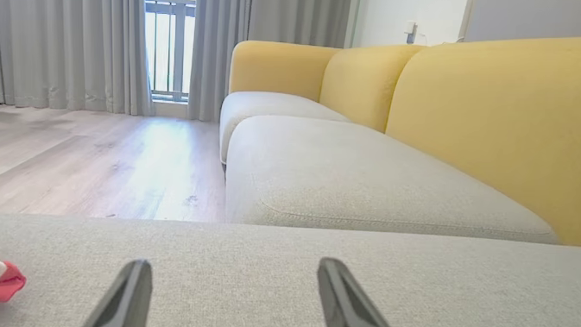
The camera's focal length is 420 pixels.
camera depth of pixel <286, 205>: 71.1 cm
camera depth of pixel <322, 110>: 211.8 cm
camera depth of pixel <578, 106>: 87.4 cm
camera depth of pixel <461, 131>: 125.9 cm
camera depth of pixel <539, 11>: 153.2 cm
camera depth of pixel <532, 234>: 76.9 cm
